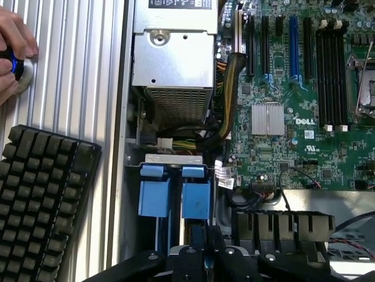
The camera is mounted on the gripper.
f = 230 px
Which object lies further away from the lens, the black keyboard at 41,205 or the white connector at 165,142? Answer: Looks like the black keyboard.
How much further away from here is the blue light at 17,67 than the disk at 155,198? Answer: The blue light at 17,67 is farther by 6.0 in.
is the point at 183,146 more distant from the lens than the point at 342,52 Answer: Nope.
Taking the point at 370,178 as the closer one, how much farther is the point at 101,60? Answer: By about 2.1 in.
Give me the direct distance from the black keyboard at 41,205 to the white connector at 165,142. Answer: roughly 7.9 in
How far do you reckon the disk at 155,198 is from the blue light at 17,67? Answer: Just about 12.1 in.
